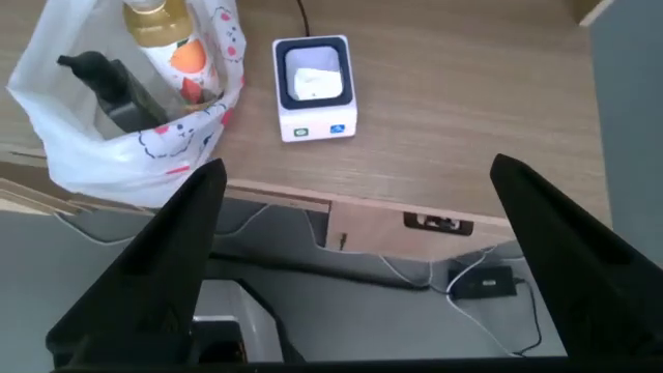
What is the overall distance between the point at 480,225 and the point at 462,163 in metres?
0.12

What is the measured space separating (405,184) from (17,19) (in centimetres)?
60.2

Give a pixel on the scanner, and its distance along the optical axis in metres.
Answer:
(315, 86), 0.404 metres

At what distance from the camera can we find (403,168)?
0.44m

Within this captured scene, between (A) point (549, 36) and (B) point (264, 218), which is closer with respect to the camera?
(A) point (549, 36)

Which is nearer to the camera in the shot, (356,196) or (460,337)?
(356,196)

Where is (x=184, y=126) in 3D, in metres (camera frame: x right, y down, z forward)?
(-0.153, -0.061, 0.354)

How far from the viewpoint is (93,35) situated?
1.472ft

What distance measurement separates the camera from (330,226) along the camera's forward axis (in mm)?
678

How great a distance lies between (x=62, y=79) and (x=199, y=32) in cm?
18.7

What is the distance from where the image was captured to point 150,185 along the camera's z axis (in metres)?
0.38

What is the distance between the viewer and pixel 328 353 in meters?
1.02

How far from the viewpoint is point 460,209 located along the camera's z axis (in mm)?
426

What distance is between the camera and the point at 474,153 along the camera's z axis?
0.45 m

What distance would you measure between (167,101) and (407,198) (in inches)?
13.33

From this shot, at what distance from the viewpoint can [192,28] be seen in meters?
0.34

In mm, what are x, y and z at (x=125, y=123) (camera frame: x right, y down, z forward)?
(-218, -65, 356)

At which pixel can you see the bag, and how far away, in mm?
(114, 150), 323 mm

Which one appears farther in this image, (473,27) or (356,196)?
(473,27)
